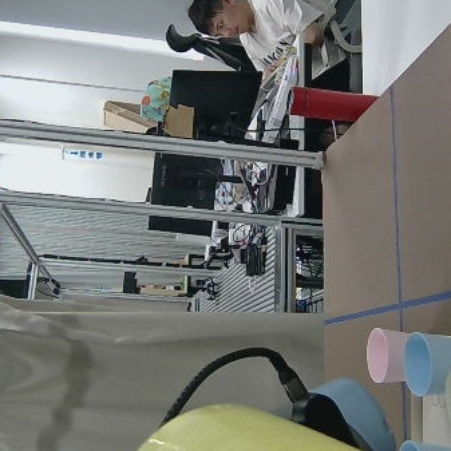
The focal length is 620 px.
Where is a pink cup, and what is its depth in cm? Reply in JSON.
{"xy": [384, 348], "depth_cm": 86.0}
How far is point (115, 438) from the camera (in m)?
1.80
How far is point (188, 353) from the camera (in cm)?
187.5
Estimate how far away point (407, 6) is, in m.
1.34
